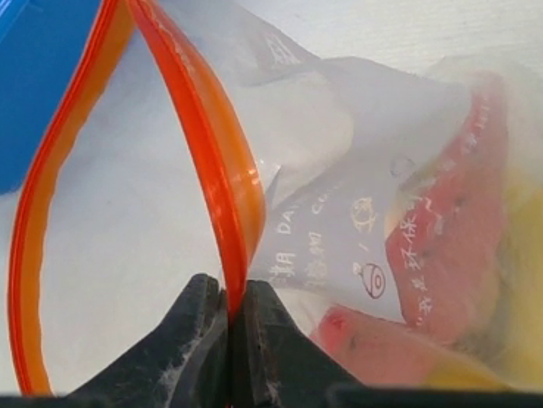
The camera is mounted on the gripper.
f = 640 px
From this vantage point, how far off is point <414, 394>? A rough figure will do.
4 centimetres or so.
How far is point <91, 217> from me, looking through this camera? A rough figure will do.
Roughly 45 centimetres.
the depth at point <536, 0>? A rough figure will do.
34 centimetres, roughly.
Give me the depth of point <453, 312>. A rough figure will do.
I'd estimate 28 centimetres.
